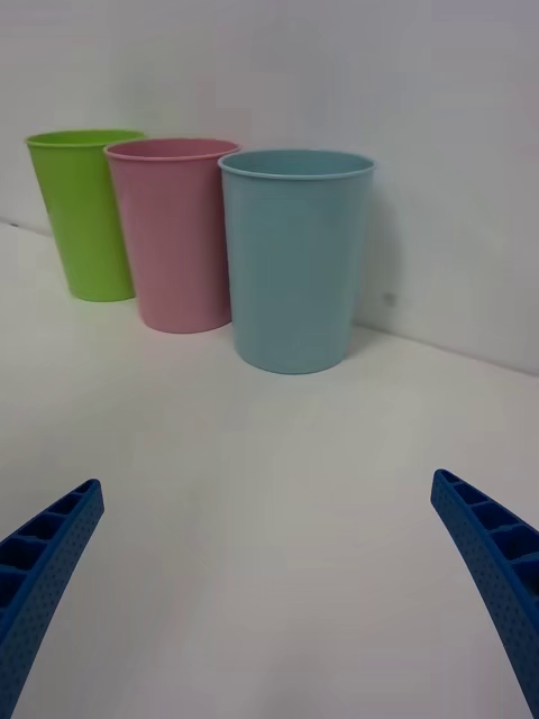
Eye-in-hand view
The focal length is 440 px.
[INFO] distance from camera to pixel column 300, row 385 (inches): 20.0
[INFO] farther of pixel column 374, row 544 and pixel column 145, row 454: pixel column 145, row 454
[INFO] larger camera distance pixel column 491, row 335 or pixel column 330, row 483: pixel column 491, row 335
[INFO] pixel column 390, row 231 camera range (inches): 21.3
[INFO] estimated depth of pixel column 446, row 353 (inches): 22.3
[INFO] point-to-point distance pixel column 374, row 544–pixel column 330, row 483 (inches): 2.6
